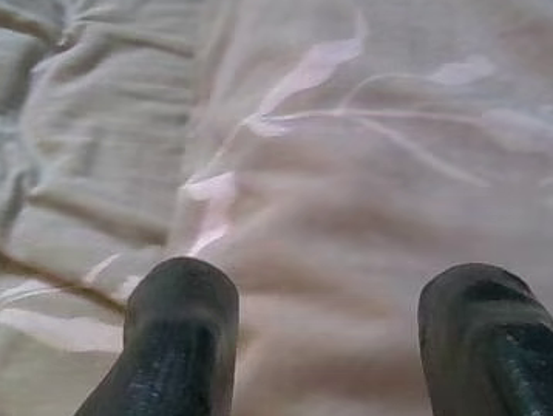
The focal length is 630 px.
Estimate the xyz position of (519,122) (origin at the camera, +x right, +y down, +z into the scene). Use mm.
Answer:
(90, -31, 229)

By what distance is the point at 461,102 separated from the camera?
9.24 inches

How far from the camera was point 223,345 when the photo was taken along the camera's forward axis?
7.8 centimetres

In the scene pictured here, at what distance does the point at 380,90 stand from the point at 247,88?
0.059 meters

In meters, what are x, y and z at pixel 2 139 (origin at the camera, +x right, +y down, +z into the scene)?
(-0.158, -0.039, 0.364)

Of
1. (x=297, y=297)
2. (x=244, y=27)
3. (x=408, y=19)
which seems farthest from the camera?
(x=244, y=27)

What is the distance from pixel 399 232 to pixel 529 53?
4.09 inches

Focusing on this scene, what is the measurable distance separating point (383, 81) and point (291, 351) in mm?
115

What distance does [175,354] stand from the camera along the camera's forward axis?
6.8cm

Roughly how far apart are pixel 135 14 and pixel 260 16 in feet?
0.538

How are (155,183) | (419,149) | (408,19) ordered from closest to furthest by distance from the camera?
(419,149), (408,19), (155,183)

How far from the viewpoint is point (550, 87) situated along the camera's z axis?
0.786 ft

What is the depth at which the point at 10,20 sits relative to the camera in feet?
1.371

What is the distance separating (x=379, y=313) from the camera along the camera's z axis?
0.614 ft

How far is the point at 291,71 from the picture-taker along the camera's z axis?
0.844 feet

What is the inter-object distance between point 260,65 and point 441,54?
0.076 metres

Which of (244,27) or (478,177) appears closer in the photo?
(478,177)

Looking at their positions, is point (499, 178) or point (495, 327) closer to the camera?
point (495, 327)

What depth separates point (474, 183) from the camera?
0.213 meters

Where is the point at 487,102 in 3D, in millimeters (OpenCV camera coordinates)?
(80, -39, 235)

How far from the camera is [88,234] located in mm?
326

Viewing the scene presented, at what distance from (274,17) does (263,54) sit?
22mm

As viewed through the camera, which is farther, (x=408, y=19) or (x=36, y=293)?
(x=36, y=293)
